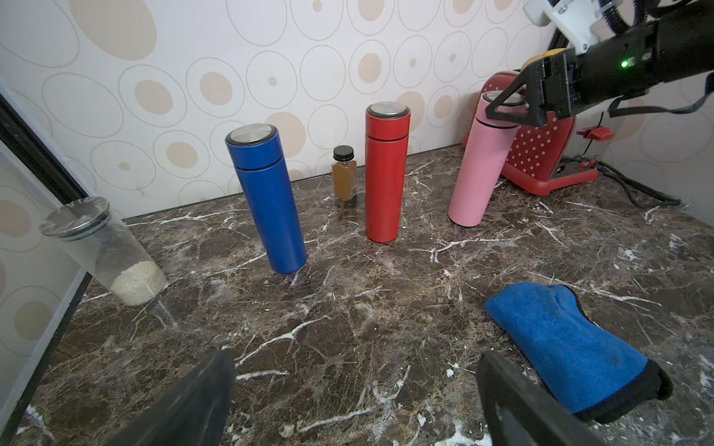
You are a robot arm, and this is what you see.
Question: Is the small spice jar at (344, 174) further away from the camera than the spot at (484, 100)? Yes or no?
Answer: yes

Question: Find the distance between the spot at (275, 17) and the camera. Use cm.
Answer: 47.0

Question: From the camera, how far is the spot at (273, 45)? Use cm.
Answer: 49.6

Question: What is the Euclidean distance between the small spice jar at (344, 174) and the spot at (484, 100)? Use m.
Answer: 0.275

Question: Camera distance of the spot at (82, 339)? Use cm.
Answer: 36.0

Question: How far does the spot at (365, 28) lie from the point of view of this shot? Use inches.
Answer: 20.9

